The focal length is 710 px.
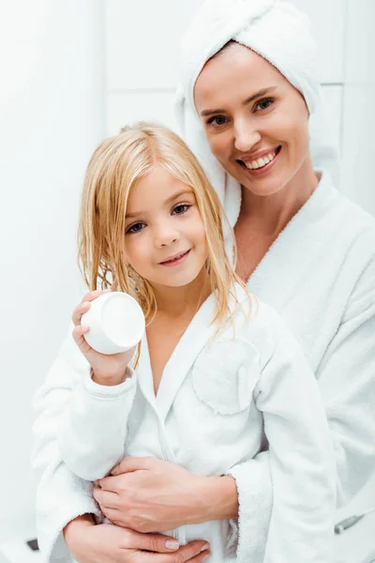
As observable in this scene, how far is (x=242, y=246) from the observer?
135 cm

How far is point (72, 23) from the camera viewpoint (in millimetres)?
1762

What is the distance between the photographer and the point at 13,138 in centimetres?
173

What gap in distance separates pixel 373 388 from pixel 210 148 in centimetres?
50

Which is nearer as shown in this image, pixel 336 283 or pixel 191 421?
pixel 191 421

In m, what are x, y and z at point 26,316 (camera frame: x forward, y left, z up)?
(1.81, 0.41, -0.09)

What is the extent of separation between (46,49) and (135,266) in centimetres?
93

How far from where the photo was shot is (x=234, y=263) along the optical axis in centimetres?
123

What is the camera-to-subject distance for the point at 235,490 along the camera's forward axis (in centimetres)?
101

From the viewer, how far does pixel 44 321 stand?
184 cm

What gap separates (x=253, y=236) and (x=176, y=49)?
65cm

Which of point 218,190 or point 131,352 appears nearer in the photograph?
point 131,352

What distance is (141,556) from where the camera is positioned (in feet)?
3.30

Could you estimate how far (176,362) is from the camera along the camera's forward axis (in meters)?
1.06

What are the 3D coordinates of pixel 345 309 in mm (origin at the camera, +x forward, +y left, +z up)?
(1192, -266, -47)

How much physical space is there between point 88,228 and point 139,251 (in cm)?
10

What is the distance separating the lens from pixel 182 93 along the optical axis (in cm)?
124

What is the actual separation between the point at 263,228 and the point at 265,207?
1.6 inches

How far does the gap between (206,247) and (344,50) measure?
549 millimetres

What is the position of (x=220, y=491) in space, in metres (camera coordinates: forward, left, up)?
(0.99, -0.05, -0.29)

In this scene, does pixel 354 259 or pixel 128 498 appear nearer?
pixel 128 498
